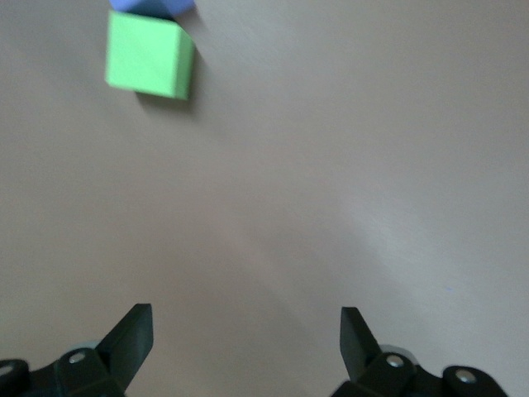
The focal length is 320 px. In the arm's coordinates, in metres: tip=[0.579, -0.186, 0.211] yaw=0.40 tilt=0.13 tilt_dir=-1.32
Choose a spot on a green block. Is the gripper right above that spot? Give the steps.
Green block: pixel (150, 50)
Where the gripper would land: (261, 214)
Error right in the image: about -0.092 m
Error up in the image: about 0.168 m
Image right, in the arm's axes = (cos(yaw), sin(yaw)) = (cos(0.40), sin(0.40)) = (0.921, 0.389)
Image up, in the arm's axes = (-sin(yaw), cos(yaw)) = (-0.389, 0.921)
Move = error right * image right + error up * image up = -0.092 * (0.921, 0.389) + 0.168 * (-0.389, 0.921) = (-0.150, 0.119) m
Target = tip + move = (0.579, -0.186) + (-0.150, 0.119) = (0.429, -0.067) m
Length of the move = sqrt((-0.150)^2 + 0.119^2) = 0.191 m
Lined up (within 0.02 m)? 0.191 >= 0.02, so no
